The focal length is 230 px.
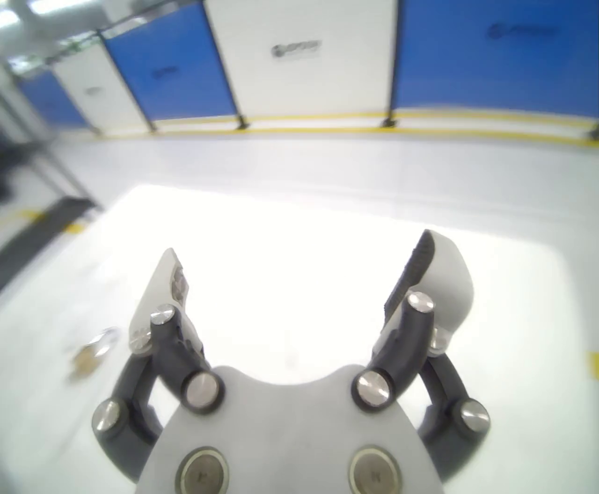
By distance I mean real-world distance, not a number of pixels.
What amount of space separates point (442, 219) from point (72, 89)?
4.463 metres

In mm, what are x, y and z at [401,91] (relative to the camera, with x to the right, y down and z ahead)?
(777, -1103, 1649)

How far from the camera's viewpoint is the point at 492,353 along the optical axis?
250 mm

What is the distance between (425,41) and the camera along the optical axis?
138.0cm

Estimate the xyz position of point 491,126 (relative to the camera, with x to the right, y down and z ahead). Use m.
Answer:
(1.378, -0.798, 1.522)

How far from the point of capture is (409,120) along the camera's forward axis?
1.764 m

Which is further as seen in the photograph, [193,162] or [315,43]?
[193,162]

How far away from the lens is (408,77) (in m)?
1.567

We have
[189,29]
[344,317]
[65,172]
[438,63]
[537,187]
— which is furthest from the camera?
[189,29]

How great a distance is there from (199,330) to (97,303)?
0.243 meters

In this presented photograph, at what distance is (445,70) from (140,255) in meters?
2.036

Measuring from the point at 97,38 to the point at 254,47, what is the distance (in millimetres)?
1815

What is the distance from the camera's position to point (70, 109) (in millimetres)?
2976

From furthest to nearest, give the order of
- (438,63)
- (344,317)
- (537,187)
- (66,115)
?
(66,115)
(438,63)
(537,187)
(344,317)

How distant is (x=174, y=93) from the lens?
7.501ft

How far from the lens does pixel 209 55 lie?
75.03 inches

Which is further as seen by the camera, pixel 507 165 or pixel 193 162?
pixel 193 162

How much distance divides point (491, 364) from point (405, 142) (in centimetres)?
169.6

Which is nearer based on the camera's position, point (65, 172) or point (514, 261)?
point (514, 261)

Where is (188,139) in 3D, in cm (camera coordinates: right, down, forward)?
(-120.3, -108.1, 243.5)

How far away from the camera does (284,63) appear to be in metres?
1.800

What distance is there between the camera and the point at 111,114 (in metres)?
2.779

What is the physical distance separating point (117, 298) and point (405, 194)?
1373mm
